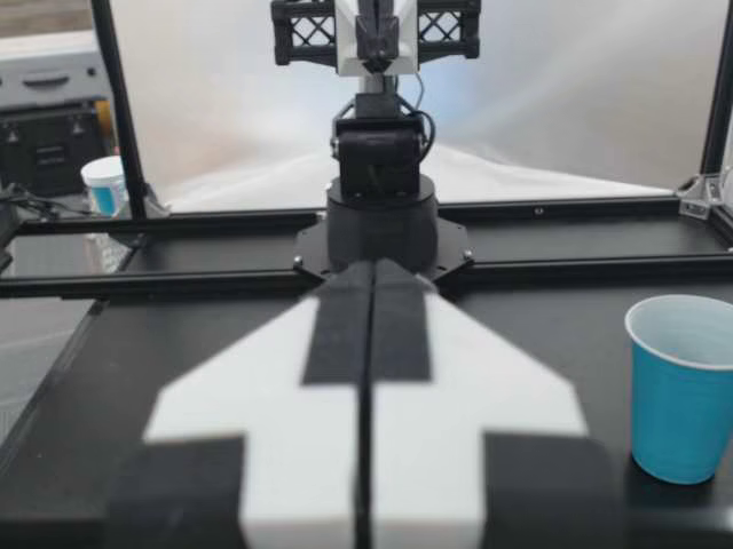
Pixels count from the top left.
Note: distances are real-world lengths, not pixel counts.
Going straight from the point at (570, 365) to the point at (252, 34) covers 57.2 cm.
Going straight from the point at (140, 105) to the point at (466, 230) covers 44.6 cm.
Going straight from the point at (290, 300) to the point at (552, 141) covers 47.6 cm.
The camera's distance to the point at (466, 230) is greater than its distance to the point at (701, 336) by 41.7 cm.
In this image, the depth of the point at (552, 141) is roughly 103.1 cm.
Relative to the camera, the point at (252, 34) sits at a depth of 92.4 cm.
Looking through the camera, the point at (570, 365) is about 67.1 cm away.
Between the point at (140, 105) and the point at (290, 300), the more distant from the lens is the point at (140, 105).
